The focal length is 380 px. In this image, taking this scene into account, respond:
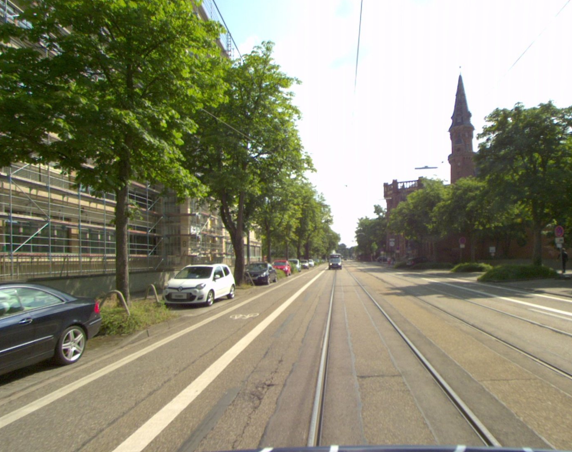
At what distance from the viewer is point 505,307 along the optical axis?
10.2 meters

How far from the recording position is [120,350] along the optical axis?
25.2 feet

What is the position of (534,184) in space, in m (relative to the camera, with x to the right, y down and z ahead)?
(12.90, -2.15, 18.05)

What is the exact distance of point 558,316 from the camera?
8.50 metres

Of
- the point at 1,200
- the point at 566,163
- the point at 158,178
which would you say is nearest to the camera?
the point at 158,178

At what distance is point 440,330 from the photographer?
24.6ft

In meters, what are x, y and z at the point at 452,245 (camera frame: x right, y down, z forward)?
(24.28, 2.82, 51.39)

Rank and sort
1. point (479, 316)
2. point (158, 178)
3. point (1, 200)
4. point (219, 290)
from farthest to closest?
point (1, 200)
point (219, 290)
point (158, 178)
point (479, 316)

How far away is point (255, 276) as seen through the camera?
23.2 metres

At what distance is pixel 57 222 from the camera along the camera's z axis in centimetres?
2445

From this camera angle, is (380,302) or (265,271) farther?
(265,271)

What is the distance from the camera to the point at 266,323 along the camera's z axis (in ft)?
32.1

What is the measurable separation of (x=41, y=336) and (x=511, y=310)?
10.7 metres

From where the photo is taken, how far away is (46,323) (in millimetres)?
6096

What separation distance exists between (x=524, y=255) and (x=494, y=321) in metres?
44.5

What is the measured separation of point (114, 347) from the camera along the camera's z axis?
784 centimetres

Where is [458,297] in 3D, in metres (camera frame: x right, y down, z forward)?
(6.43, 2.62, 12.99)

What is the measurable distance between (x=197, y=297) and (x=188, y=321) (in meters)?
1.96

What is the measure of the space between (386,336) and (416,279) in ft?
51.9

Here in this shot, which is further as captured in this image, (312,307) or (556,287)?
(556,287)

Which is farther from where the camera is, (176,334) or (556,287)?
(556,287)

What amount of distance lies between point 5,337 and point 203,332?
4.36 m

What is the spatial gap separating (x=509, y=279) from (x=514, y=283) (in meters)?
0.85
